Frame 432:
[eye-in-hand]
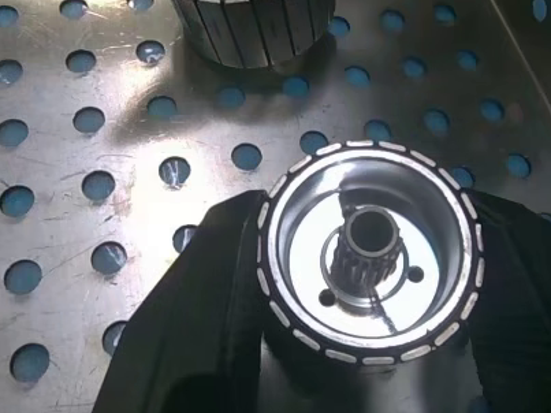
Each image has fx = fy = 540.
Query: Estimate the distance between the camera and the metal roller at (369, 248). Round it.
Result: Approximately 4 in.
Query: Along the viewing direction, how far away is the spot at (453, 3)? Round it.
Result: Approximately 5 in.
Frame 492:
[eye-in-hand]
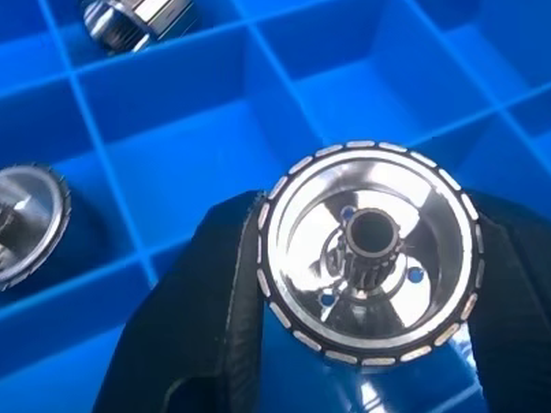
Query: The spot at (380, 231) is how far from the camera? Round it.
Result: Approximately 4 in.
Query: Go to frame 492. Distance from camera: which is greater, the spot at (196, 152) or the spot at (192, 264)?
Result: The spot at (196, 152).
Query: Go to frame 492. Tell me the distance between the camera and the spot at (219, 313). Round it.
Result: Approximately 3 in.
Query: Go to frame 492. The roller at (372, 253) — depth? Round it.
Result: Approximately 3 in.
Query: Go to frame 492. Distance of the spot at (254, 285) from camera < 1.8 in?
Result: No.
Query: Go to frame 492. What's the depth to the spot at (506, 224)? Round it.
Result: Approximately 3 in.
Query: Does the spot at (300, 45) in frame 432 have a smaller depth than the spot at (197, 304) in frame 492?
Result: No.
